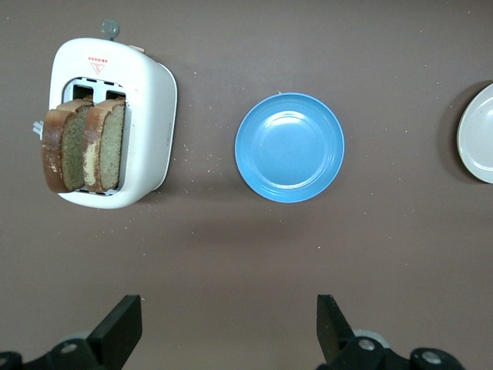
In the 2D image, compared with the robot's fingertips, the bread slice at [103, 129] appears higher.
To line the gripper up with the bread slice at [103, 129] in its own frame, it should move 14.9 centimetres left and 11.2 centimetres up.
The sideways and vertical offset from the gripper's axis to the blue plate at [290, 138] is 8.5 centimetres right and 12.0 centimetres up.
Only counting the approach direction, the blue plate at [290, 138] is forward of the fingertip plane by 40.2 centimetres.
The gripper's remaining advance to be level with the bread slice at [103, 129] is 17.0 centimetres.
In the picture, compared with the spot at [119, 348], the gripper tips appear higher.
